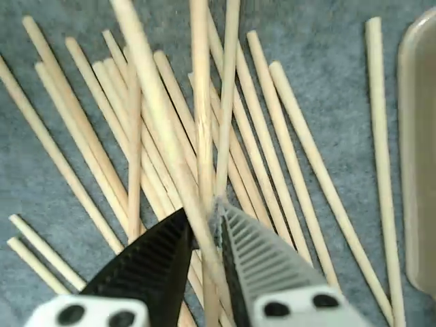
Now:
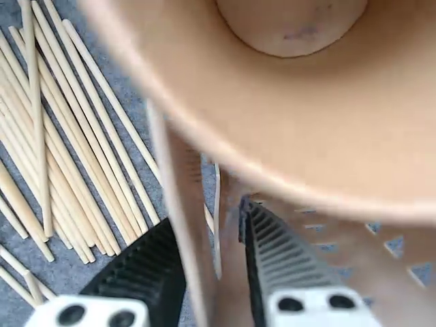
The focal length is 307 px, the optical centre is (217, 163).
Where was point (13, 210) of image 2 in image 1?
hidden
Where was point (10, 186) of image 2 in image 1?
hidden
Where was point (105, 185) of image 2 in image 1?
hidden
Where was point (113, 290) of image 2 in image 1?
on the gripper
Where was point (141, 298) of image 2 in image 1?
on the gripper
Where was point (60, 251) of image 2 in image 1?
out of view
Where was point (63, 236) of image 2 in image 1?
out of view
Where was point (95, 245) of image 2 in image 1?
out of view
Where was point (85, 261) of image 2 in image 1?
out of view
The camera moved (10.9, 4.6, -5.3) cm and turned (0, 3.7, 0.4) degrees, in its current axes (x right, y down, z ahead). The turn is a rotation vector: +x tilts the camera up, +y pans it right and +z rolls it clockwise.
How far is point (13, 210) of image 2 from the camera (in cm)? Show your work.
Match in image 1: hidden, so can't triangulate
Depth by eye ≈ 23.6 cm
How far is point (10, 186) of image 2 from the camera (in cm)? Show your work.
Match in image 1: hidden, so can't triangulate
Depth by eye ≈ 22.7 cm
